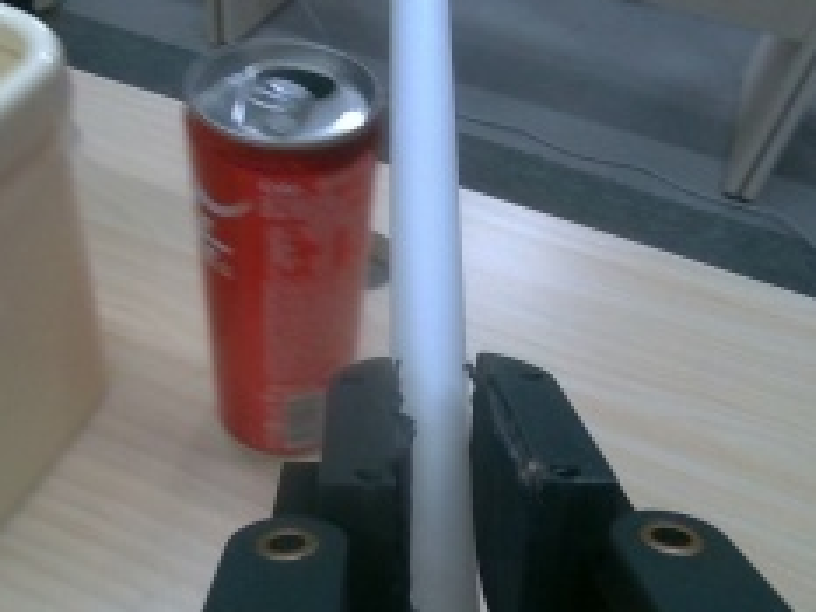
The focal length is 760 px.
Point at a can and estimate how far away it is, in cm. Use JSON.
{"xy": [285, 243], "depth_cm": 21.8}
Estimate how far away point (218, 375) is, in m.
0.282
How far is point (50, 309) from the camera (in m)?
0.253
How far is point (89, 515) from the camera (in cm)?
28.3
